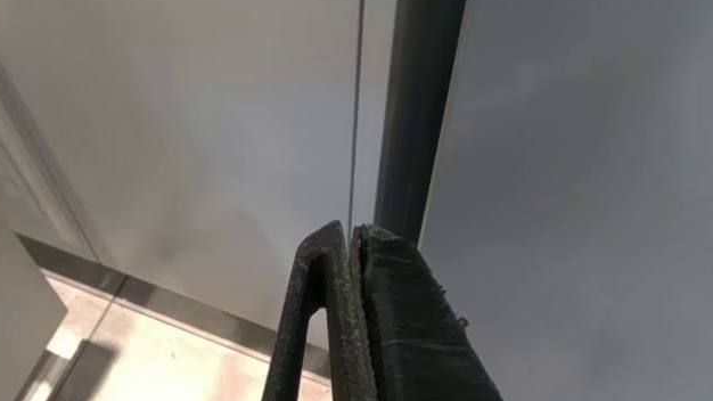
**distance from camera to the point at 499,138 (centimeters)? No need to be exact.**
33

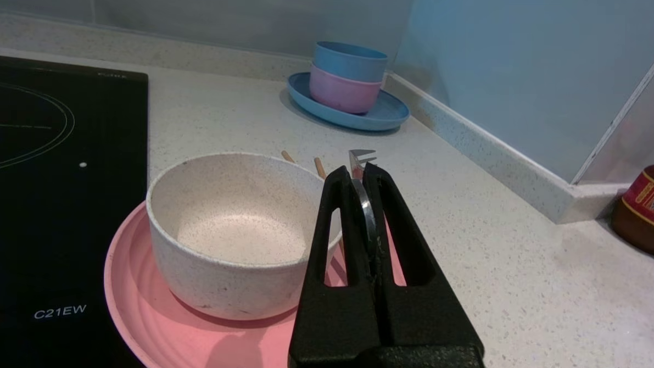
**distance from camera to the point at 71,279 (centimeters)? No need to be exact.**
20

